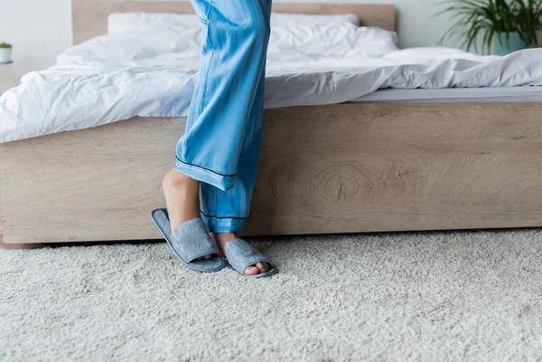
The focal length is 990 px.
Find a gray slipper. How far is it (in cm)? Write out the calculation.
Position in the image: (190, 242)
Opposite edges: (153, 211), (221, 269)
Size in the image = sqrt((221 - 153)^2 + (269 - 211)^2) = 89 px
Real size ≈ 23.0 cm
Depth = focal length * real size / size in the image = 990 * 23.0 / 89 = 255.8 cm
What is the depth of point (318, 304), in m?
2.32
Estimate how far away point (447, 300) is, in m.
2.34
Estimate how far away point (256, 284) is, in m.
2.43
